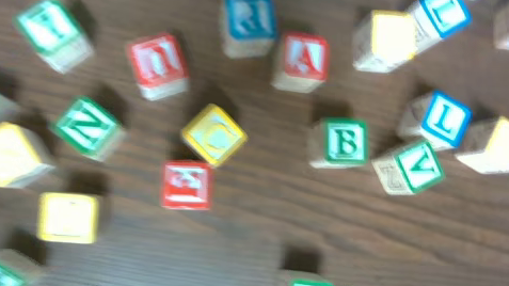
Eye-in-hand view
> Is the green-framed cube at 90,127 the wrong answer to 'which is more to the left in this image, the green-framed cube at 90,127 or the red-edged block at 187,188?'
No
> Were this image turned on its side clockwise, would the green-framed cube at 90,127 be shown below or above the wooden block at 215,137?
Above
